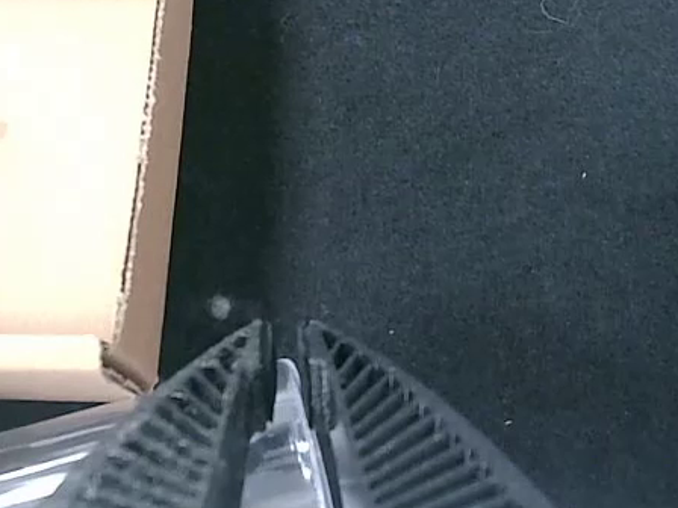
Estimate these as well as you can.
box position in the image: (15, 126)
